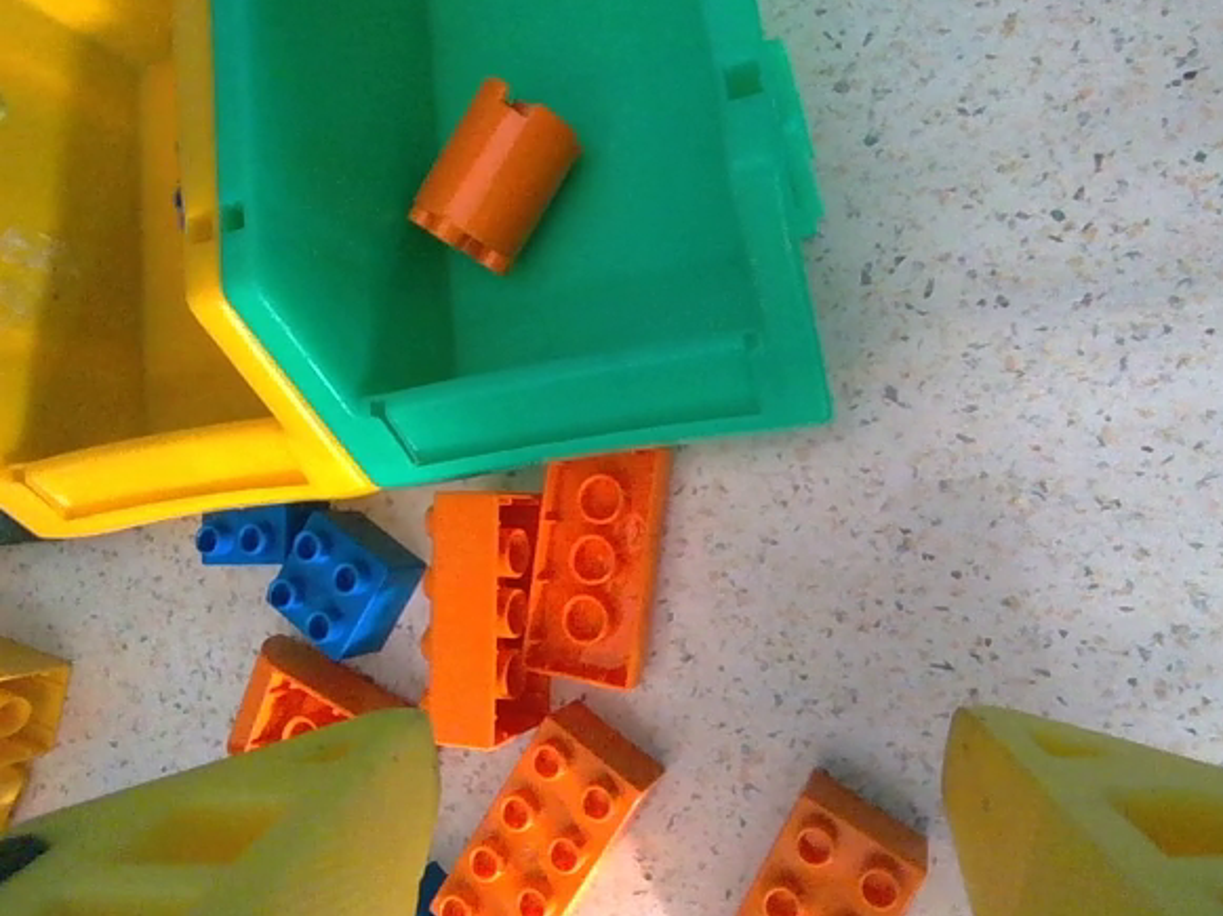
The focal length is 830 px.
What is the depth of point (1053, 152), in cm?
20.3
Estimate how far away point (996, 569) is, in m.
0.199
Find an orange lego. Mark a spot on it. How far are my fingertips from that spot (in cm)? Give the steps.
Where the fingertips would meet: pixel (689, 750), depth ≈ 9.3 cm
Orange lego: pixel (582, 778), depth ≈ 20.6 cm
Ahead = object depth - fingertip depth = 20.6 - 9.3 = 11.3 cm
Right of the fingertips ≈ -2.5 cm
Down from the fingertips ≈ 4.9 cm
Straight-line distance = √(ahead² + right² + down²) = √(11.3² + (-2.5)² + 4.9²) = 12.6 cm
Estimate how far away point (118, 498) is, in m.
0.235
